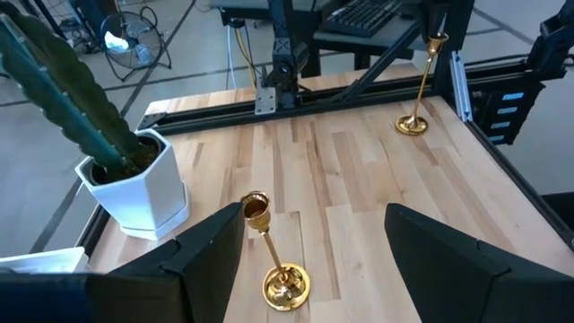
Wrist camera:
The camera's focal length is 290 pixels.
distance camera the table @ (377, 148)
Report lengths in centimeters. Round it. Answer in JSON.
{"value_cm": 59}

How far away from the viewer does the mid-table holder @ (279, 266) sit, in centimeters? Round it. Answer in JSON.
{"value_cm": 37}

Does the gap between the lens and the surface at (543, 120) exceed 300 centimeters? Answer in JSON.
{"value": false}

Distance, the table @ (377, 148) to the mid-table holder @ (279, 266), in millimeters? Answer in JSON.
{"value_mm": 333}

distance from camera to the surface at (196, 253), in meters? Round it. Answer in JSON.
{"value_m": 0.07}

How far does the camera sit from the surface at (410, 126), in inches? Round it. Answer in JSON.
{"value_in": 24}

